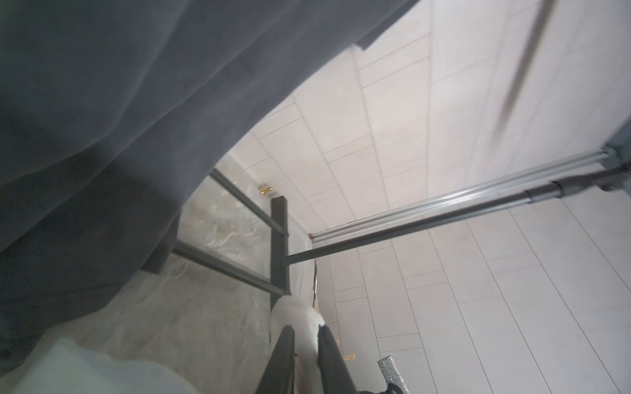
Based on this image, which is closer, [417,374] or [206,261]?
[206,261]

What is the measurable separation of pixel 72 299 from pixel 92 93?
0.547 feet

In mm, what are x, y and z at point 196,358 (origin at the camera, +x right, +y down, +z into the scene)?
(-150, 192, 299)

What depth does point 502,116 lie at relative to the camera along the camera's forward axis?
52.5 centimetres

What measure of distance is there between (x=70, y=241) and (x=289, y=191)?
531 mm

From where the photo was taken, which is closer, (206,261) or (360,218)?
(206,261)

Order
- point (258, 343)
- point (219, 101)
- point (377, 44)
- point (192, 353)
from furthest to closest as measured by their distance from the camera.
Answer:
point (258, 343), point (377, 44), point (192, 353), point (219, 101)

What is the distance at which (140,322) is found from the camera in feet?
0.82

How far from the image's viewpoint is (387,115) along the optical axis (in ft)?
1.63

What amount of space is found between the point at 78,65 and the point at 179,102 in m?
0.05

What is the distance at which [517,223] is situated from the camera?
68.4cm

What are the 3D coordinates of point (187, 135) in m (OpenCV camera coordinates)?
(-0.092, -0.052, 0.171)

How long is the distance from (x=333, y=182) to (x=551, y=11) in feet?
1.64

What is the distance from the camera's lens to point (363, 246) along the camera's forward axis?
84.0 centimetres

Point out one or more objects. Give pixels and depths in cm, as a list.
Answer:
- dark shirt (102, 102): 10.4 cm

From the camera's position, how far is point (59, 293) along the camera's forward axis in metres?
0.17

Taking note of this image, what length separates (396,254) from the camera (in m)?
0.78

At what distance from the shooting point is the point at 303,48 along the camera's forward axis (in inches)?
6.50
